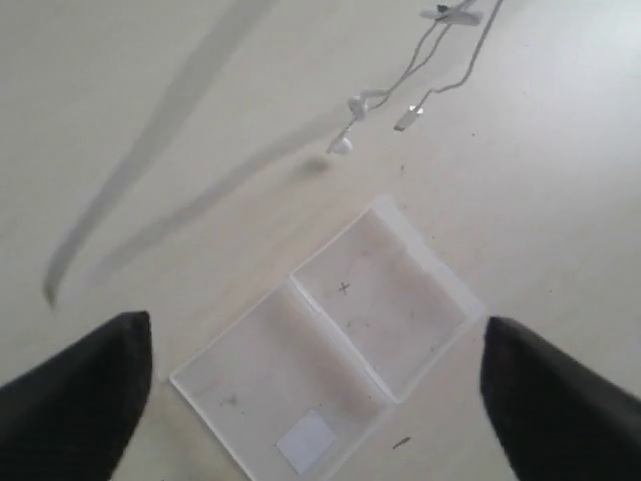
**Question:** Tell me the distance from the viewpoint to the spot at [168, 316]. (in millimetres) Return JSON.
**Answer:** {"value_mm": 317}

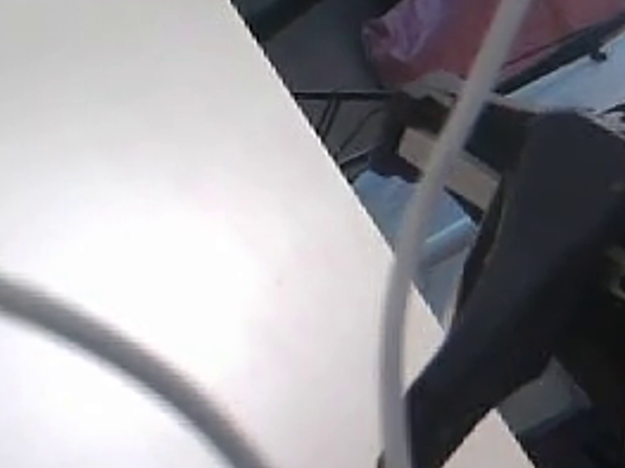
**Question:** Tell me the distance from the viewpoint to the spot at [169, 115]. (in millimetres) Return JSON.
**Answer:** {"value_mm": 695}

